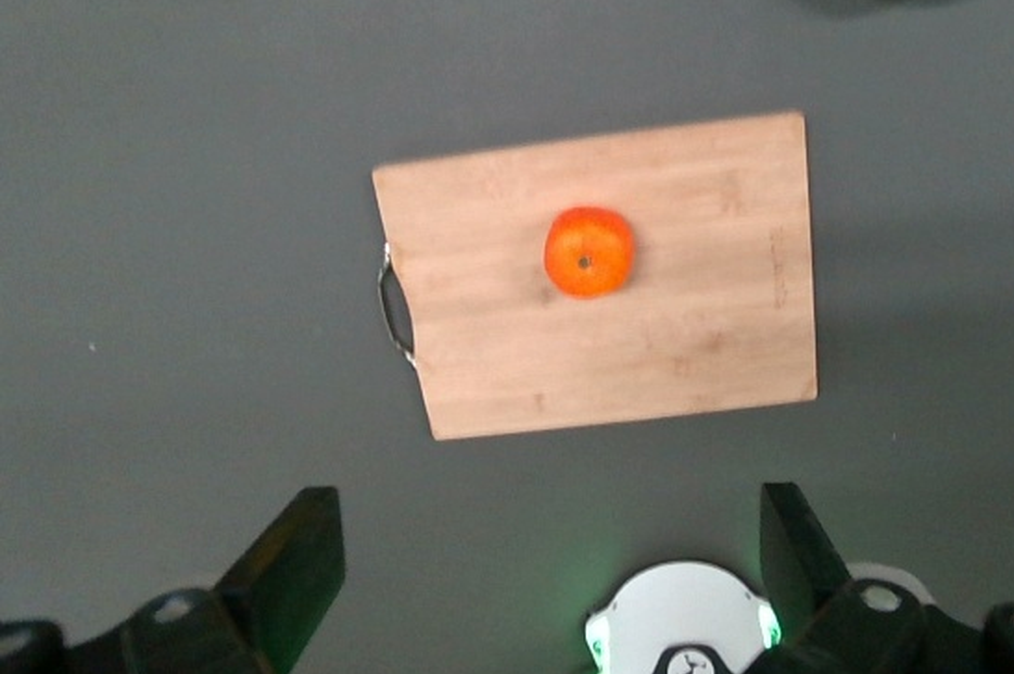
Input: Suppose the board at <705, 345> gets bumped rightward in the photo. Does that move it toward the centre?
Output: no
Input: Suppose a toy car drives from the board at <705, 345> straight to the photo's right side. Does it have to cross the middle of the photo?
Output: no
